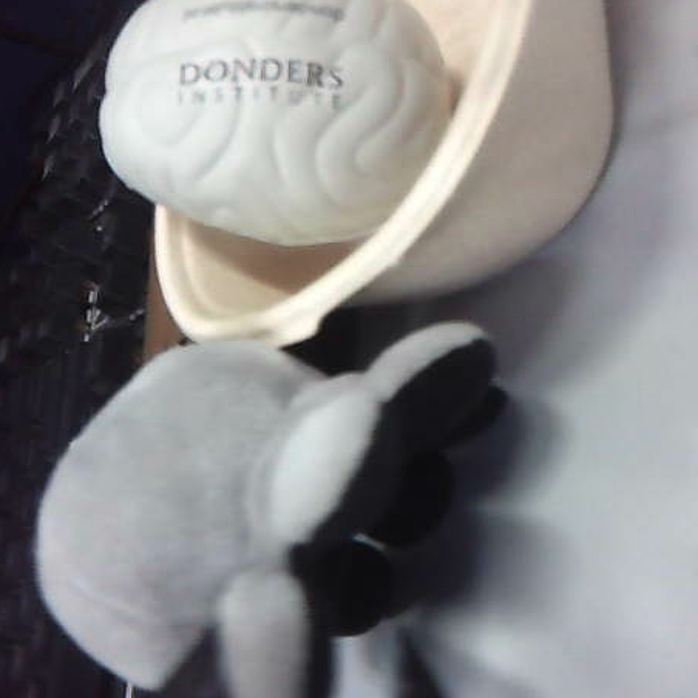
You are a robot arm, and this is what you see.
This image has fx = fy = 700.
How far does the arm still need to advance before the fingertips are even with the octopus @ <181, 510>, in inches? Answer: Around 0.5 in forward.
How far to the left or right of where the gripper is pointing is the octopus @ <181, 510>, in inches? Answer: 0.8 in to the left, approximately.
